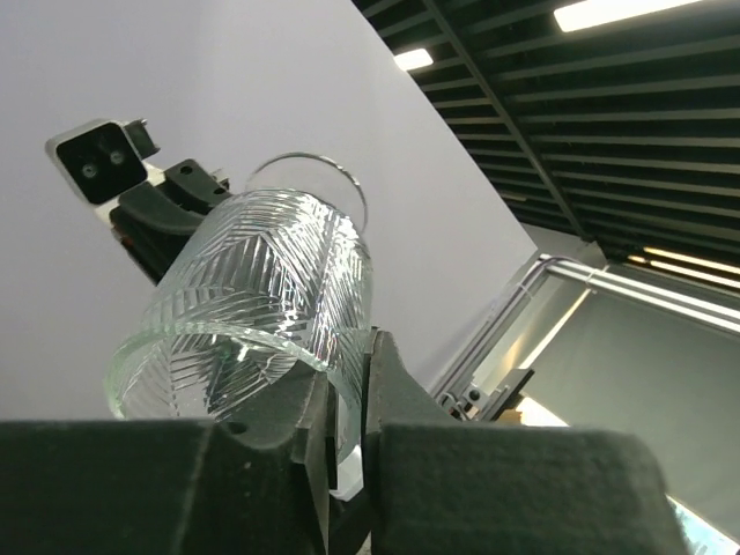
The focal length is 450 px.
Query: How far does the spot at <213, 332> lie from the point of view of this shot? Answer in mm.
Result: 101
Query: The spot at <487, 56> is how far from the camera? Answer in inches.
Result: 96.2
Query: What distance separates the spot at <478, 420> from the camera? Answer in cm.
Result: 90.3
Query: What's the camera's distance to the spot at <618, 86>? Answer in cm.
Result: 201.0
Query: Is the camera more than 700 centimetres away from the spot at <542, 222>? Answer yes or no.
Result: No
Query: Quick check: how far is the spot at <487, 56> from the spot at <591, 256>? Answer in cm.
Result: 171.8
